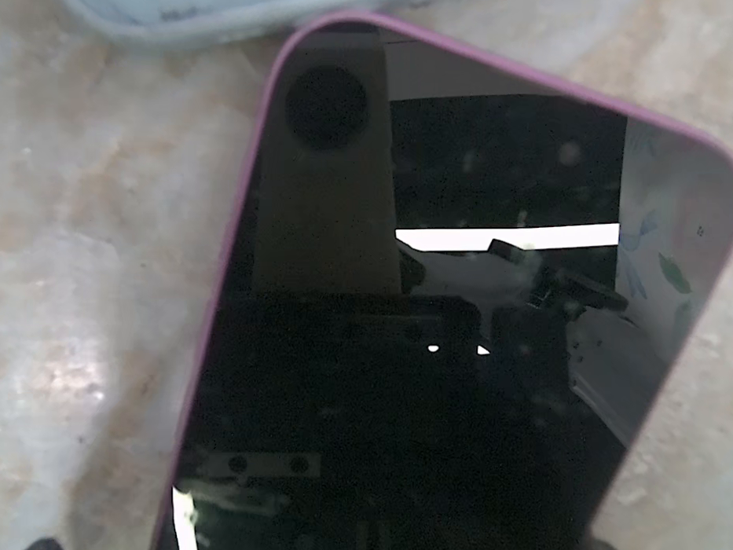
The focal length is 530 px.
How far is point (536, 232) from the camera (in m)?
0.08
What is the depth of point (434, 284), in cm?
8.5
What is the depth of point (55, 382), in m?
0.09
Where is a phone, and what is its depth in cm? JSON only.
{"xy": [482, 233], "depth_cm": 8.4}
